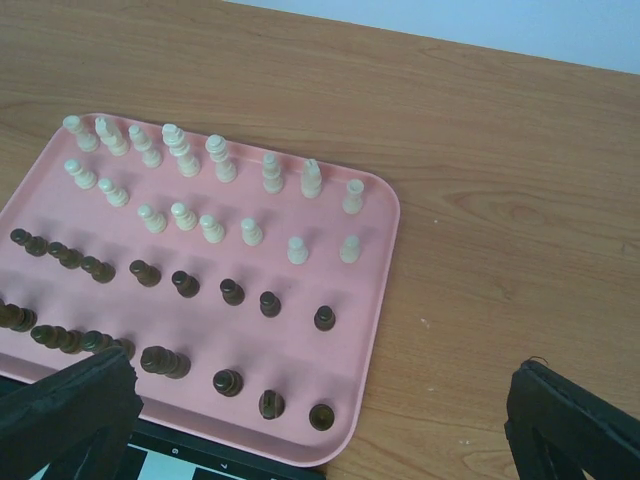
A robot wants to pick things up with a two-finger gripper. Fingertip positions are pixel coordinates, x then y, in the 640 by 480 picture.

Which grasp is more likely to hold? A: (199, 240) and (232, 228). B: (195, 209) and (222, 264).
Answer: A

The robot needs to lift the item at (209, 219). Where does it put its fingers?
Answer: [[198, 232], [231, 234]]

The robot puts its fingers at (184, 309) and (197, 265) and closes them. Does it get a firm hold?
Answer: Yes

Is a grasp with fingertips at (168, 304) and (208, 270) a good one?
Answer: Yes

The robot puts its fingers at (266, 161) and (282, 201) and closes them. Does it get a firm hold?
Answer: Yes

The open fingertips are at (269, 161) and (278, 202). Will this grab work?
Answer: Yes

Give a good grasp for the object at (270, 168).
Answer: [[254, 181], [293, 184]]

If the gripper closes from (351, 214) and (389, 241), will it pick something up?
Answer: No

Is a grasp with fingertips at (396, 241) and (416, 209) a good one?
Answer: No

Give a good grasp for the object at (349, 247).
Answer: [[335, 269], [362, 238]]

